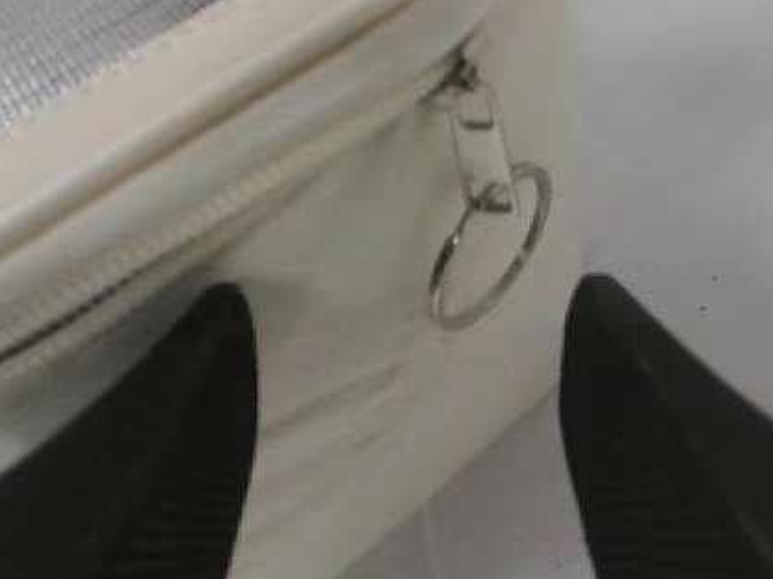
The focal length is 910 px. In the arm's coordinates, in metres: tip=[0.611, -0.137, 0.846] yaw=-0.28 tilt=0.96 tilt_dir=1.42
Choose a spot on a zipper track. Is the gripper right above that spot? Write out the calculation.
Zipper track: pixel (194, 221)
Going straight down, the gripper lands at: (484, 501)
Gap right in the image ≈ -0.020 m
Gap up in the image ≈ 0.009 m
Image right, in the arm's axes = (cos(yaw), sin(yaw)) = (cos(-0.28), sin(-0.28)) = (0.961, -0.276)
Image up, in the arm's axes = (-sin(yaw), cos(yaw)) = (0.276, 0.961)
Move = gap right · image right + gap up · image up = -0.020 · (0.961, -0.276) + 0.009 · (0.276, 0.961) = (-0.017, 0.014) m
Goal = tip + move = (0.611, -0.137) + (-0.017, 0.014) = (0.594, -0.123) m
Distance to move = √((-0.017)² + 0.014²) = 0.022 m
Lined up (within 0.02 m)? 0.022 ≥ 0.02, so no
